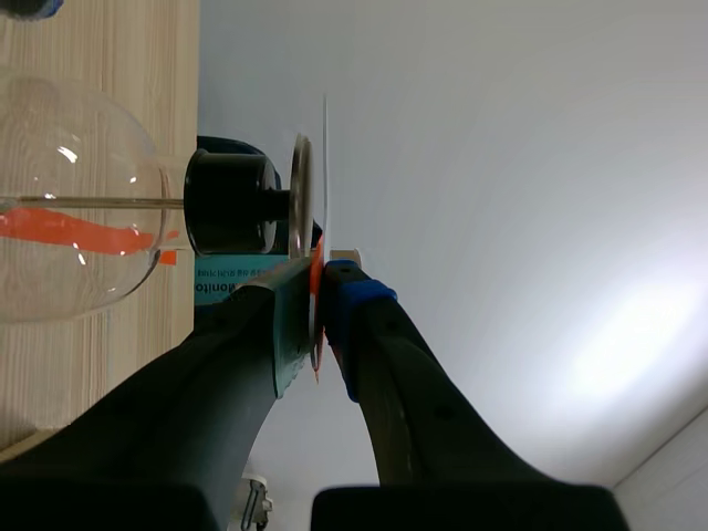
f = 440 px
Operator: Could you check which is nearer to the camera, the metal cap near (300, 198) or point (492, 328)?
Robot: The closer one is the metal cap near (300, 198).
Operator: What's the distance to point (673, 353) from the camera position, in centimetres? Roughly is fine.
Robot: Roughly 150 centimetres from the viewpoint.
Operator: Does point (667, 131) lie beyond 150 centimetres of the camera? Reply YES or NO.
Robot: NO.
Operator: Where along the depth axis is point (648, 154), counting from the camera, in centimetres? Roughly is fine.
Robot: 100 centimetres from the camera.
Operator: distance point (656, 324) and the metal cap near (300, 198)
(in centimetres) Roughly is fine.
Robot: roughly 160 centimetres
